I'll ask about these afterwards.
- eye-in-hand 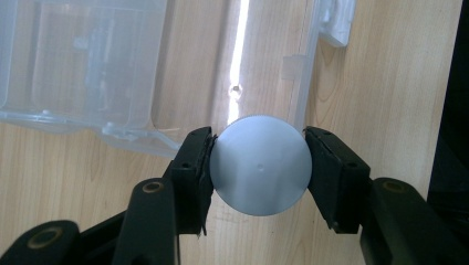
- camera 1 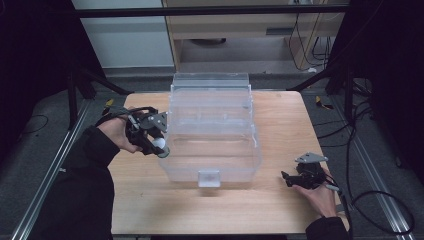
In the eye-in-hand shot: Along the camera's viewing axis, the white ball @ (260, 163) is 9 centimetres out.
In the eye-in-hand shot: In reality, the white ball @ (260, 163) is 4 centimetres wide.
